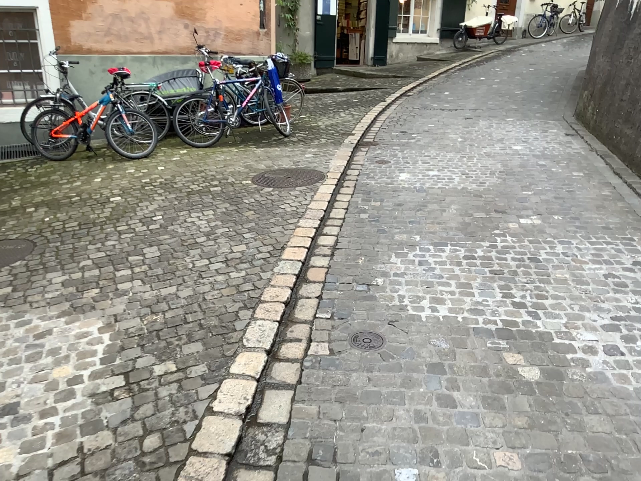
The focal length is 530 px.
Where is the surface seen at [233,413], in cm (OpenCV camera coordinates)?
(-33, 69, 212)

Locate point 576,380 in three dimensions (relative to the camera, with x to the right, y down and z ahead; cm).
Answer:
(114, 61, 233)

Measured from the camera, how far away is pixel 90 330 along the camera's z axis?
2.76 meters

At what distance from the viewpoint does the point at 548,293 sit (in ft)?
10.1

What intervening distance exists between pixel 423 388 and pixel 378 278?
1.08m

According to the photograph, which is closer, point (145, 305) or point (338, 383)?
point (338, 383)

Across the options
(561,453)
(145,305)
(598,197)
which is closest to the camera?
(561,453)

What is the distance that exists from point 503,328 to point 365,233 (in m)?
1.48

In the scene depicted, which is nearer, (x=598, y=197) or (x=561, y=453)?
(x=561, y=453)

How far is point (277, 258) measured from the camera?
11.6 ft

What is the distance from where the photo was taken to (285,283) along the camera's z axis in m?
3.21

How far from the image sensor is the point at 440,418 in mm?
2123

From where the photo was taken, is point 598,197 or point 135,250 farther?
point 598,197

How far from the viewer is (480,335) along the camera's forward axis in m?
2.66

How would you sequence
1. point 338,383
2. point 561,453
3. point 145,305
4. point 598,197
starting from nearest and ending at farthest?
point 561,453, point 338,383, point 145,305, point 598,197

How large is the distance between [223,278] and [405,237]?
1.40 m

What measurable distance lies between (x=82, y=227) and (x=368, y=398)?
9.96ft

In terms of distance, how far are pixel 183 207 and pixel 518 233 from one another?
2.73 meters

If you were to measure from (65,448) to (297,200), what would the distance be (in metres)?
3.02

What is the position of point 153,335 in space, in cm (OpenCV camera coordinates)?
(-82, 48, 268)

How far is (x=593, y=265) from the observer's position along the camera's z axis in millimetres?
3404

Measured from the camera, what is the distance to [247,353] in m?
2.51

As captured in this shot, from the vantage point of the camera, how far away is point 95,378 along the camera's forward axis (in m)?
2.38
